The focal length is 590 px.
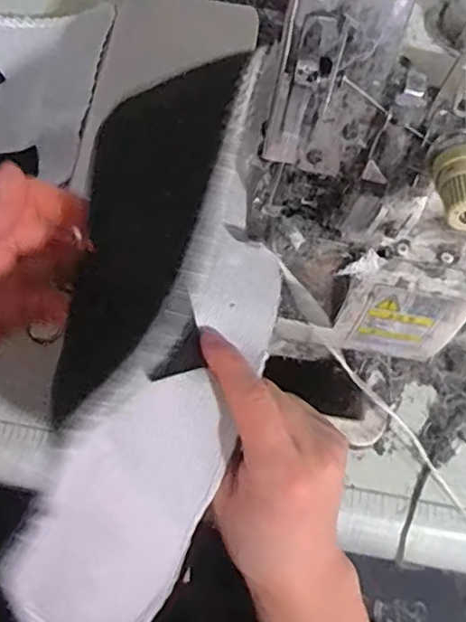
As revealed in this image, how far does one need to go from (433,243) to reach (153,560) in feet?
0.722

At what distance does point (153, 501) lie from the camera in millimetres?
285

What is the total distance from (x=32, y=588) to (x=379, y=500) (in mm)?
254

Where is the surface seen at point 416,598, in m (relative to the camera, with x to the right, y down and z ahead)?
(0.125, 0.195, 0.419)

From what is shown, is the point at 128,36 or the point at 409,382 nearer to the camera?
the point at 128,36

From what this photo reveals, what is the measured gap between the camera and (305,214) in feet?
1.074

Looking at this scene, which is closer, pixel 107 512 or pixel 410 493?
pixel 107 512

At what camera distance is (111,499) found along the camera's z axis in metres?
0.262

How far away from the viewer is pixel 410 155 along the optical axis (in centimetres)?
27.0

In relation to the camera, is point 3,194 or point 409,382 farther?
point 409,382

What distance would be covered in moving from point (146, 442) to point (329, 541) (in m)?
0.106

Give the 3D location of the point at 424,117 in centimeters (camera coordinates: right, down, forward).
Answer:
(8.2, -8.3, 25.4)

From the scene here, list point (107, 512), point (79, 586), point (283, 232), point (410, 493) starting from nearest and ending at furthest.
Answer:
point (79, 586) → point (107, 512) → point (283, 232) → point (410, 493)

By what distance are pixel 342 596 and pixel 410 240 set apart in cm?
19.0

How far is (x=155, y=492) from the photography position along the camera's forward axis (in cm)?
28.7

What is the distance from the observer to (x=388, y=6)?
0.228 meters

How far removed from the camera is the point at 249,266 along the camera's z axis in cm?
32.0

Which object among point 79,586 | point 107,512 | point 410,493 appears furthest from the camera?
point 410,493

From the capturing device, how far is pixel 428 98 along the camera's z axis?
24.8 cm

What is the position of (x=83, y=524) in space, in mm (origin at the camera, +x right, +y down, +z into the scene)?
(-61, 87, 243)

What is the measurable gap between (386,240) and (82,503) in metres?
0.209

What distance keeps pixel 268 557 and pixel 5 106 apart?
354 mm

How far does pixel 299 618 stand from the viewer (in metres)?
0.298
